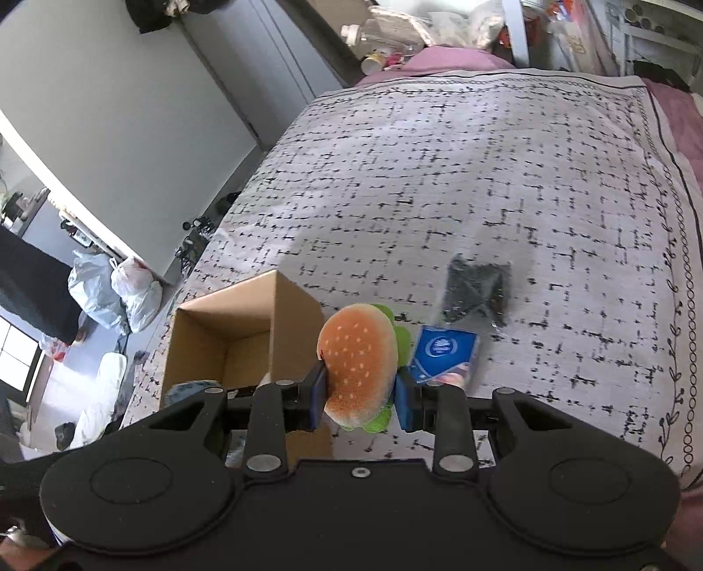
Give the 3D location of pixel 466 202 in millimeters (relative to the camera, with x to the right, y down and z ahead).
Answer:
(125, -103, 364)

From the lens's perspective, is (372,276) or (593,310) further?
(372,276)

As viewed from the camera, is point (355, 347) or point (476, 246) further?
point (476, 246)

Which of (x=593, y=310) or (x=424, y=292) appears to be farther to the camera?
(x=424, y=292)

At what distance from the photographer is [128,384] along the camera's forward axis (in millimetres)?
1133

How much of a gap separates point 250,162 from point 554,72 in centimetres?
158.4

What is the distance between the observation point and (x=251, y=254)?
1.599 feet

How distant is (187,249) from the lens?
4.156 ft

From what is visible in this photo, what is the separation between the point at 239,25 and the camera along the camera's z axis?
1017 mm

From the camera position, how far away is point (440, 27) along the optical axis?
64.7cm

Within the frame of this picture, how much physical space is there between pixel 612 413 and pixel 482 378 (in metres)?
0.12

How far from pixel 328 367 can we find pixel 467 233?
10.42 inches

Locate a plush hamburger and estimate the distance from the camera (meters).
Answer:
(358,358), 0.127 meters

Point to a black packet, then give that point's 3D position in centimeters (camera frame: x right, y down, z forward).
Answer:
(476,291), at (9.8, 0.2, 26.6)

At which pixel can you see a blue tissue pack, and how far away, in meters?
[444, 353], 0.265 meters

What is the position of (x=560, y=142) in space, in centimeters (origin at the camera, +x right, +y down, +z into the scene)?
(27.2, -20.0, 35.4)

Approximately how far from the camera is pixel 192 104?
1.27m

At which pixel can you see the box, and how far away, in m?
(246, 316), 0.357 m

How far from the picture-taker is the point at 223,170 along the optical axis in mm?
1529

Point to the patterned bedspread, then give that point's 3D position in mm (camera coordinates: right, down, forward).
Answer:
(483,175), at (154, -143, 375)

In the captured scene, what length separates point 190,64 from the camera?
1.18 meters

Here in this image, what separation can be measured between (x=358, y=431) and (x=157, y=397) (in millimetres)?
327
